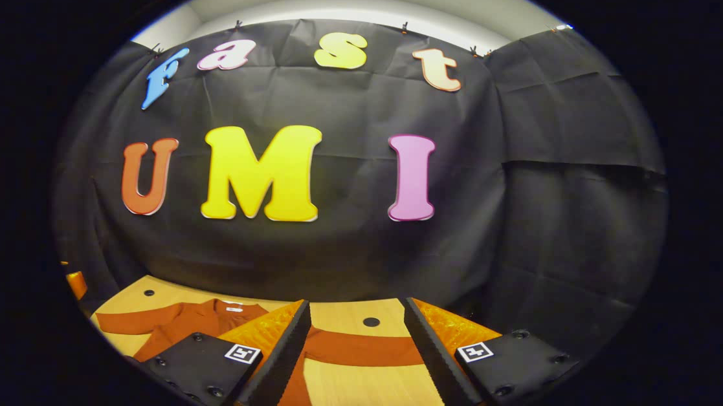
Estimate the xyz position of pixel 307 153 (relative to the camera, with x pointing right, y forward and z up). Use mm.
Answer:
(-161, 598, 170)

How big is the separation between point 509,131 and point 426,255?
71.3 centimetres

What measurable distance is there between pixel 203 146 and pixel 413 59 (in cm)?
92.4

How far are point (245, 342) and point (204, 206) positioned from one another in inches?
24.49

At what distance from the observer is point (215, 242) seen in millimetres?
532

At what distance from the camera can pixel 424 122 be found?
69.2 centimetres

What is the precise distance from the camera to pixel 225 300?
55.9 cm

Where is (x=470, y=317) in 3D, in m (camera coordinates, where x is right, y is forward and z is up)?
(0.489, 0.700, -0.574)

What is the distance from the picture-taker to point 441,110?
2.326ft

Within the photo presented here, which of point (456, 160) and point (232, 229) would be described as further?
point (456, 160)

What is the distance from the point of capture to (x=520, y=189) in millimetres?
628

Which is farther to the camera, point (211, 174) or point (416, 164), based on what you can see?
point (416, 164)

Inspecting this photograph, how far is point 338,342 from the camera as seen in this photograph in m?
0.45

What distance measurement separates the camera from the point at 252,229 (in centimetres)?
55.9

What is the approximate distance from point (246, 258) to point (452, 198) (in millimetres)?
747

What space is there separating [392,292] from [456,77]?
110.6 centimetres

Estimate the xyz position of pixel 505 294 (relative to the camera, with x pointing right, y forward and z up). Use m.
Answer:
(0.536, 0.564, -0.378)

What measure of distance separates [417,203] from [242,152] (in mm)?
593

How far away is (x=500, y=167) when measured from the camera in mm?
740

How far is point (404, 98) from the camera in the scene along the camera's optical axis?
0.69 metres

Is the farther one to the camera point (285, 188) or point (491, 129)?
point (491, 129)
